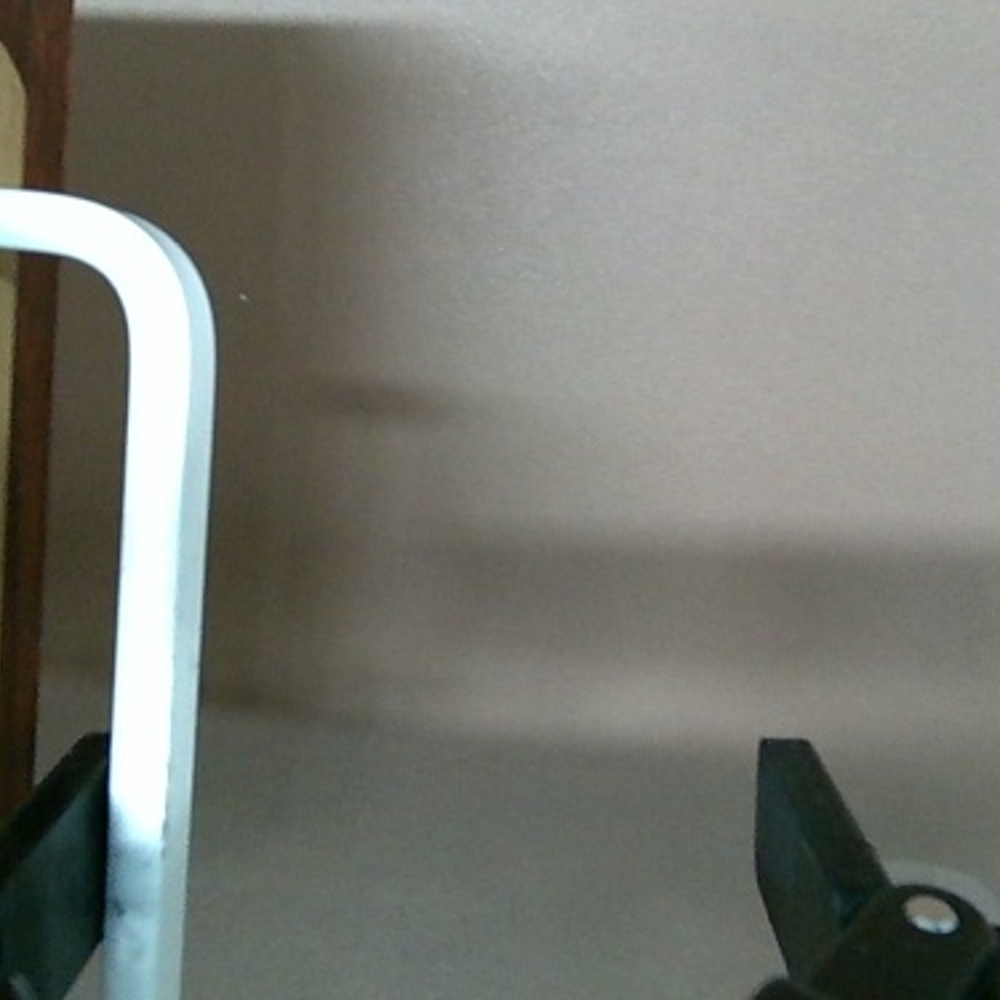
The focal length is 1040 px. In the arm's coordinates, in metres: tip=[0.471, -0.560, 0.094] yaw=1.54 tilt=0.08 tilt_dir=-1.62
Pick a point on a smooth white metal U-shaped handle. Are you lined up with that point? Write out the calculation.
Smooth white metal U-shaped handle: at (161, 604)
Spot straight below the gripper: (511, 575)
Offset right in the picture ≈ -0.030 m
Offset up in the picture ≈ 0.037 m (measured parallel to the ground, though from here the point appears below the landing spot)
Picture right, in the arm's axes = (cos(yaw), sin(yaw)) = (cos(1.54), sin(1.54)) = (0.031, 1.000)
Picture up, in the arm's axes = (-sin(yaw), cos(yaw)) = (-1.000, 0.031)
Move = offset right × picture right + offset up × picture up = -0.030 × (0.031, 1.000) + 0.037 × (-1.000, 0.031) = (-0.038, -0.029) m
New position = tip + move = (0.471, -0.560) + (-0.038, -0.029) = (0.433, -0.589) m
Distance to move = √((-0.038)² + (-0.029)²) = 0.048 m
Lined up (within 0.02 m)? 0.048 ≥ 0.02, so no
